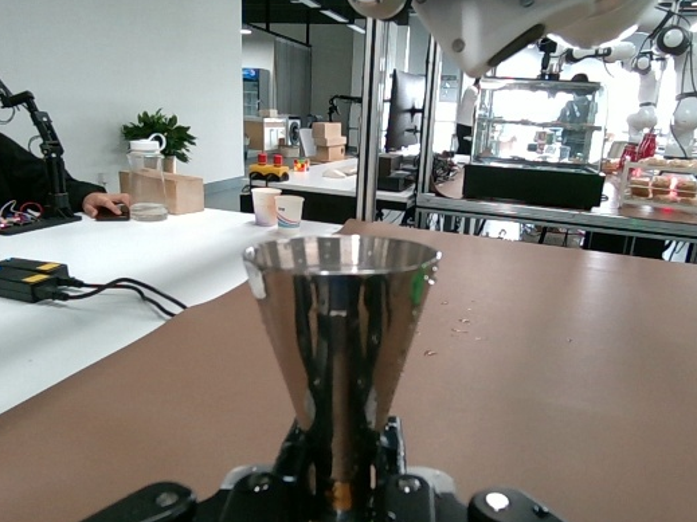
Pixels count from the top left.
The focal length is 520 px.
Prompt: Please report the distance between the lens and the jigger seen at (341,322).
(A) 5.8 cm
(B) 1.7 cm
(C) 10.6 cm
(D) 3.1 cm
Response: (C)

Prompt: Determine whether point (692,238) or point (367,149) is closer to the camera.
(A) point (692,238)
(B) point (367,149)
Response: (B)

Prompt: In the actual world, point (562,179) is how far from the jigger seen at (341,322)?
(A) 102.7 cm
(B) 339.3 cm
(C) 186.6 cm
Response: (C)

